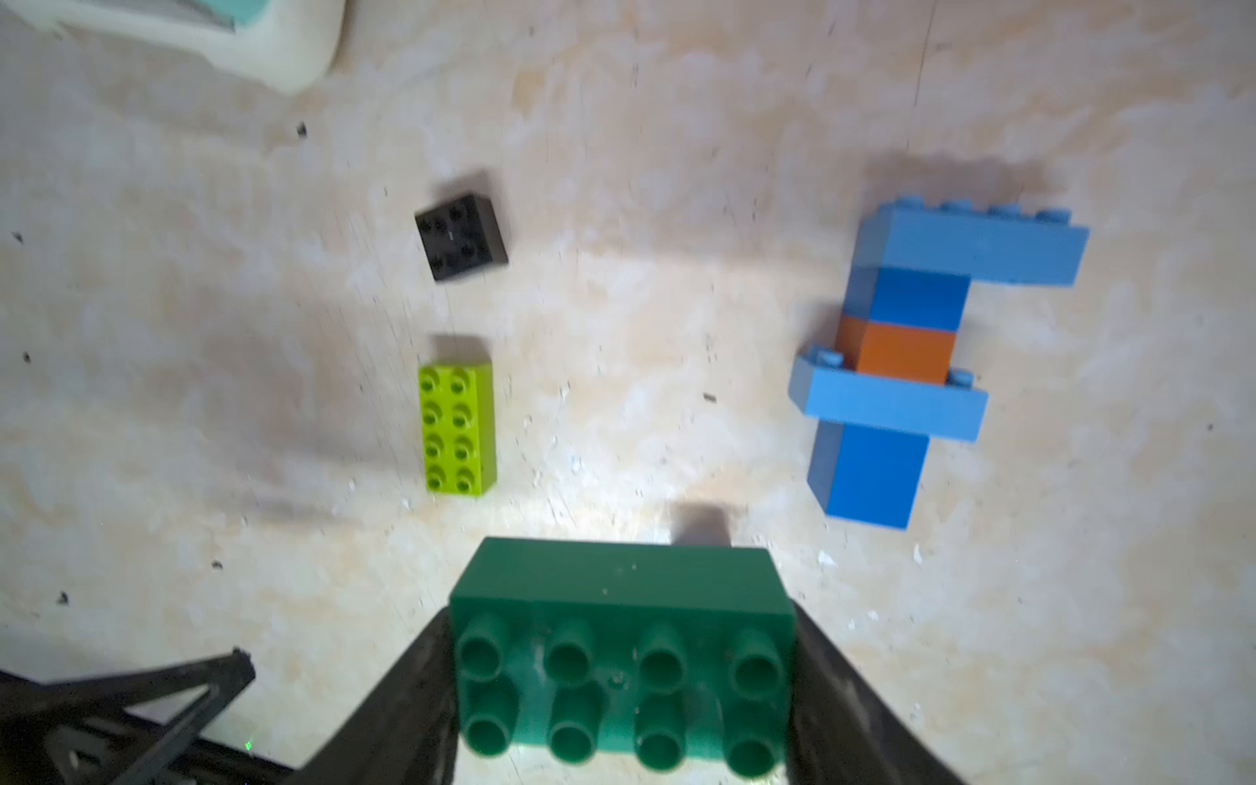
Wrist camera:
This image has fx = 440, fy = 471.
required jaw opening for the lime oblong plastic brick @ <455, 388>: 3.7 cm.
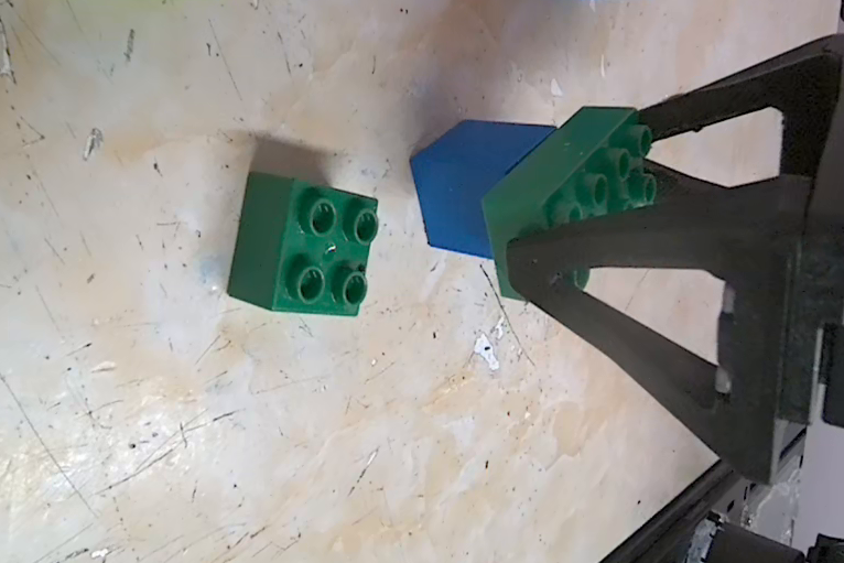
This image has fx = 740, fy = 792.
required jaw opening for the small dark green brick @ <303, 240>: 3.5 cm.
